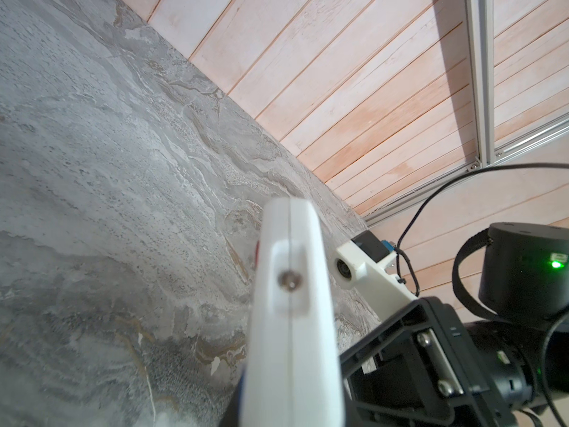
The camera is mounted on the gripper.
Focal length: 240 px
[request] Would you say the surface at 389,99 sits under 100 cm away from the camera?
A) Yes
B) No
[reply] A) Yes
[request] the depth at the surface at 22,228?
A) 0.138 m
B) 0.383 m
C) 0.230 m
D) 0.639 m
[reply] A) 0.138 m
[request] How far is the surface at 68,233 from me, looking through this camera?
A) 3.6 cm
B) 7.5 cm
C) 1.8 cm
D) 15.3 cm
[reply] D) 15.3 cm
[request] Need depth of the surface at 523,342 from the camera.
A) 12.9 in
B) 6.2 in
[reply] B) 6.2 in
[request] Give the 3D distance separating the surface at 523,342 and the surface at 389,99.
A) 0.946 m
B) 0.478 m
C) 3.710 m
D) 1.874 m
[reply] B) 0.478 m
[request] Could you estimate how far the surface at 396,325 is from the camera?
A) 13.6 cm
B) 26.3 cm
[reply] A) 13.6 cm
